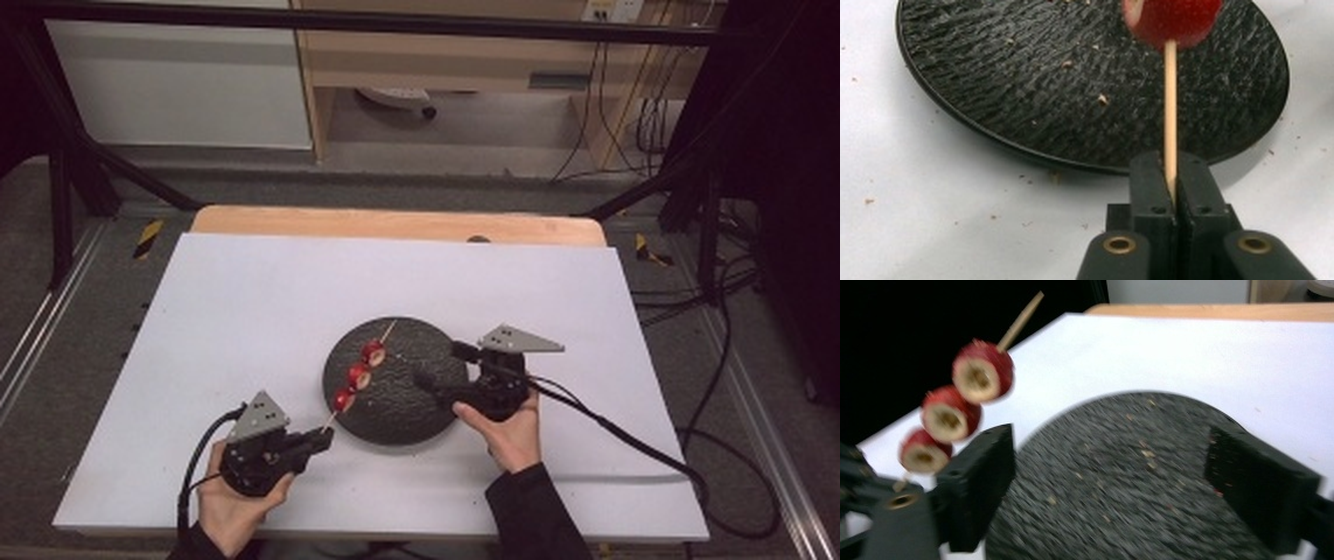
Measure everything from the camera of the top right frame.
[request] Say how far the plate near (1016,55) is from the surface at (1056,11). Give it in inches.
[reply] Around 2 in.
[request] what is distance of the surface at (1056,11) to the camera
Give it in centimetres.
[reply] Around 23 cm.
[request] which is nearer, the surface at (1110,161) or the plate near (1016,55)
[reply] The surface at (1110,161).
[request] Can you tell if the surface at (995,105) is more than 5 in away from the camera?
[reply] Yes.
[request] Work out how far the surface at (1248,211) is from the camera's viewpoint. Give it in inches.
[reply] Around 7 in.
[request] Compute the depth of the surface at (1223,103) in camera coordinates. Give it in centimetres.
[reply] Around 19 cm.
